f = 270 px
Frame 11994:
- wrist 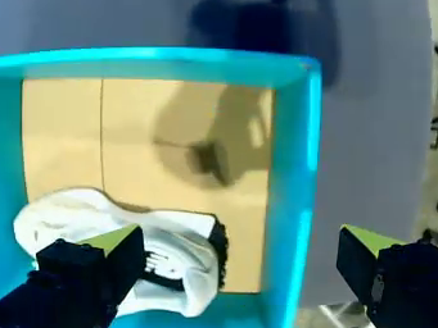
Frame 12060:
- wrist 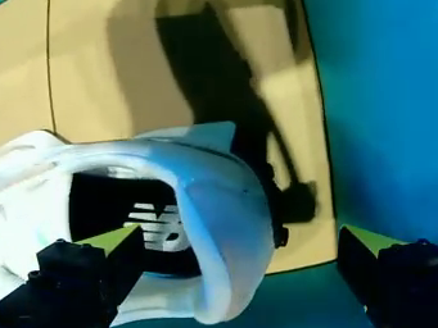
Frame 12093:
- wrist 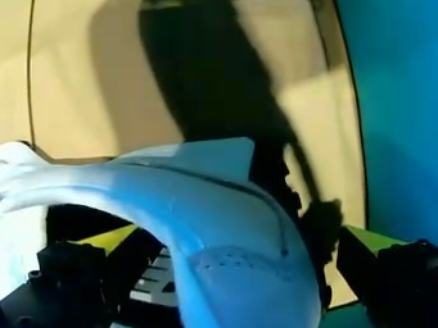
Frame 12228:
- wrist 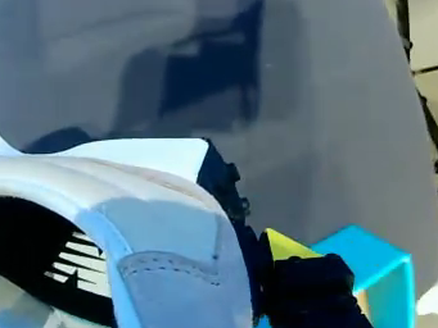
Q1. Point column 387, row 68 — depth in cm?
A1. I'd estimate 39.2 centimeters.

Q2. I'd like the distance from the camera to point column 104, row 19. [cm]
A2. The camera is 32.9 centimeters from point column 104, row 19.

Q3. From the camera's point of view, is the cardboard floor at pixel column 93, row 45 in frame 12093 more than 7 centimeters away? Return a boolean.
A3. True

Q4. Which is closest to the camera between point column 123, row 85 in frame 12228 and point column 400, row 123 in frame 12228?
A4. Point column 123, row 85 in frame 12228 is in front.

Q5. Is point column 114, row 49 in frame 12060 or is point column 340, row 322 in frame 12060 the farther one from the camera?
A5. The more distant is point column 114, row 49 in frame 12060.

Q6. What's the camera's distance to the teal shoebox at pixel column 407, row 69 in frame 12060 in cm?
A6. That's 7.9 centimeters.

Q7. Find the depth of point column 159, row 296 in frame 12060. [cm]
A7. 11.9 centimeters from the camera.

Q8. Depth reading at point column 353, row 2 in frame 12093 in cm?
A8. Its depth is about 11.4 centimeters.

